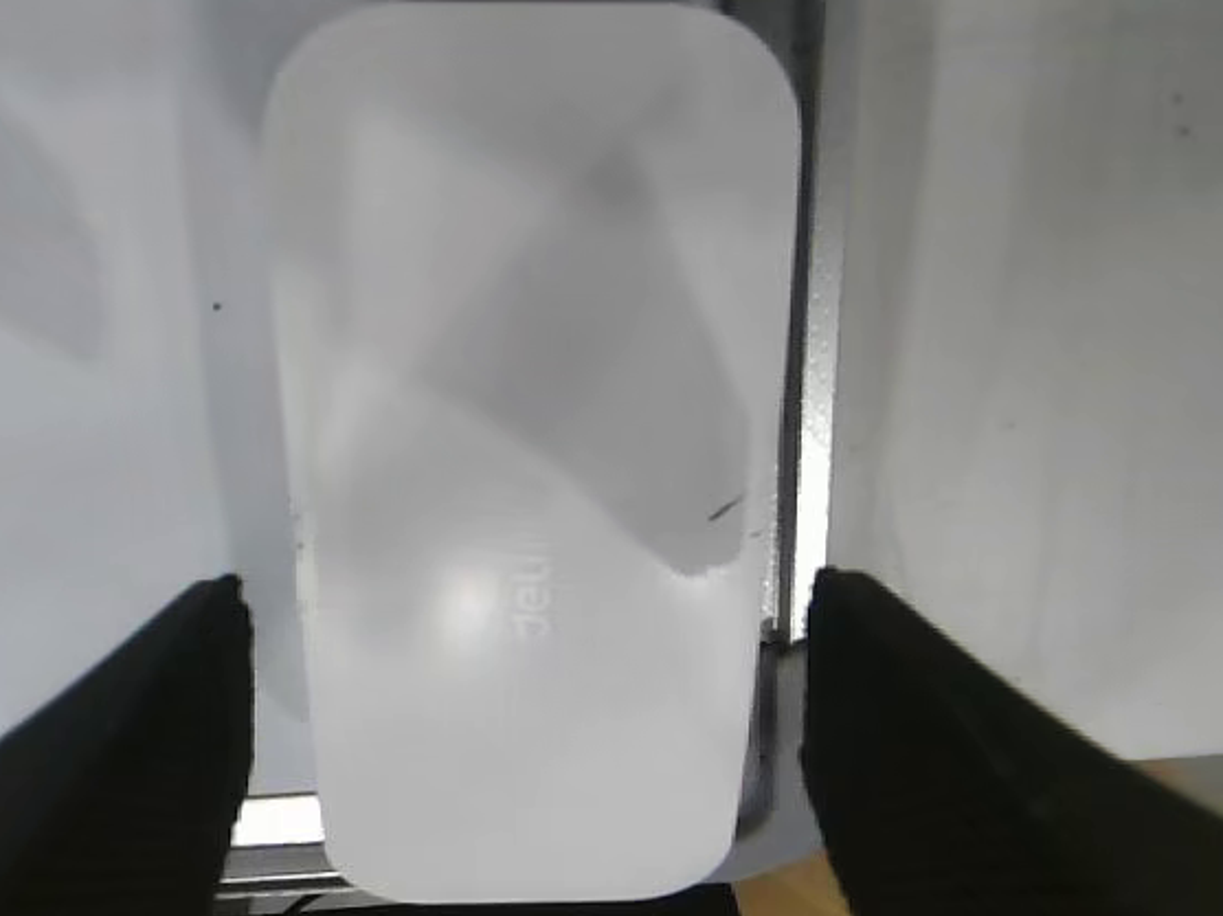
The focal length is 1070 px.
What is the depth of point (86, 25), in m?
0.153
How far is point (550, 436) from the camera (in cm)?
14.4
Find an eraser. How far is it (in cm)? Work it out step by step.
Pixel: (530, 449)
Opposite edges: (531, 5), (531, 901)
Size in the image = 901 - 5 = 896 px
Real size ≈ 13.3 cm
Distance = focal length * real size / size in the image = 1070 * 13.3 / 896 = 15.9 cm
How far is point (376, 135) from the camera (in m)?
0.133
